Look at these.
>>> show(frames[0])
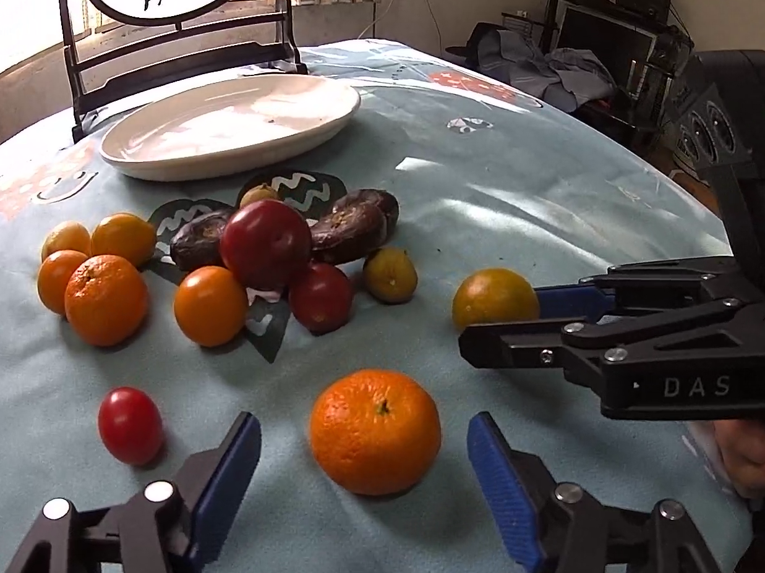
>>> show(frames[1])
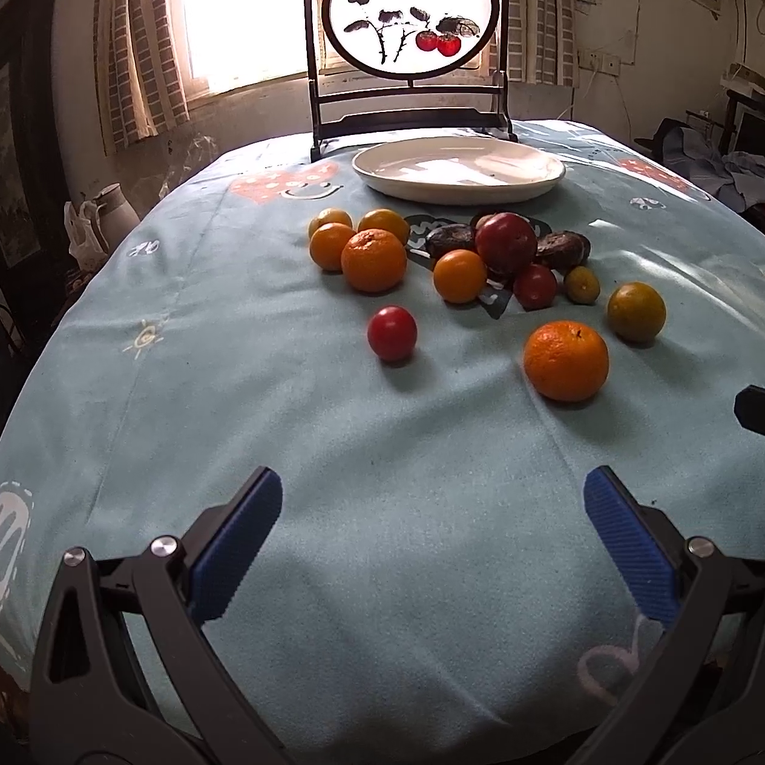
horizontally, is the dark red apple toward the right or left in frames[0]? Left
